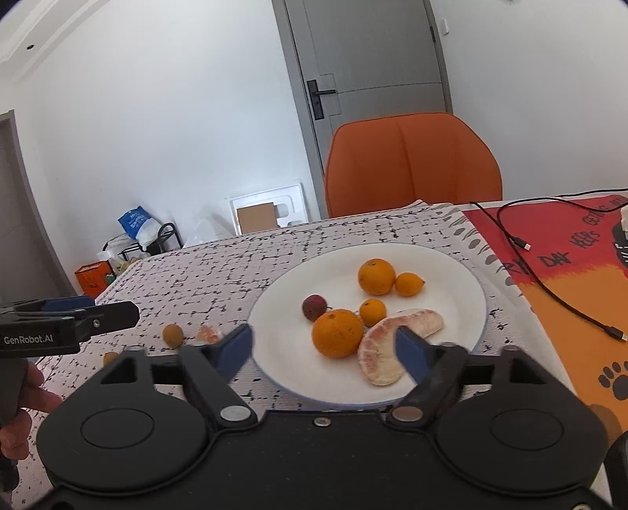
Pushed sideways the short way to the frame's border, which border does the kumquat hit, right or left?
Right
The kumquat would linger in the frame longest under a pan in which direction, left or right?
Right
